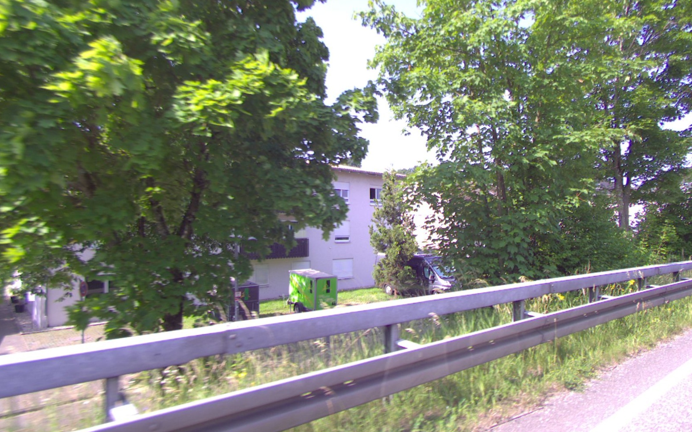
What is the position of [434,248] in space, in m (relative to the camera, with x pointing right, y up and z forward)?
(2.09, -0.72, 10.02)

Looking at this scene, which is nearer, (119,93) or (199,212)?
(119,93)

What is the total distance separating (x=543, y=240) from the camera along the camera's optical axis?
9.05 meters

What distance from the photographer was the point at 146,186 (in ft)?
18.9

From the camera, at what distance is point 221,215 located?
505cm

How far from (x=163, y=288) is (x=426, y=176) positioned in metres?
5.02

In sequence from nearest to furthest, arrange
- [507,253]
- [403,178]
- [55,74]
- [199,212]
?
1. [55,74]
2. [199,212]
3. [507,253]
4. [403,178]

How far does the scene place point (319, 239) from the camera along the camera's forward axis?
1179 inches

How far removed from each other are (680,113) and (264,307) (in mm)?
19784

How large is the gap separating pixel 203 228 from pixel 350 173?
27221mm

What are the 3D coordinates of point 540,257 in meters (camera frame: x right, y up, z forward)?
(3.93, -0.81, 8.59)

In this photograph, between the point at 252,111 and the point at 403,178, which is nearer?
the point at 252,111

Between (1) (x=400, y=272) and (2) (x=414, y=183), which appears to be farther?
(1) (x=400, y=272)

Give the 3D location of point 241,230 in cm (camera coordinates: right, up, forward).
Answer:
(-143, -19, 600)

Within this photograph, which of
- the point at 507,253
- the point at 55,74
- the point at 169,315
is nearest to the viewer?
the point at 55,74

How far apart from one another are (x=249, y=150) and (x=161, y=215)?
1.43 metres

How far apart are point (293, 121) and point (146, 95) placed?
4.23 ft

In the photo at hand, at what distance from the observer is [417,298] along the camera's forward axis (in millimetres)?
22822

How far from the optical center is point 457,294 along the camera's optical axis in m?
7.82

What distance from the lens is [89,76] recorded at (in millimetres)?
3145

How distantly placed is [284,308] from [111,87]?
2067 centimetres

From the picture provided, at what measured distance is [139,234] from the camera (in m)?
4.79

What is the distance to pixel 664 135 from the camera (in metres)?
13.6
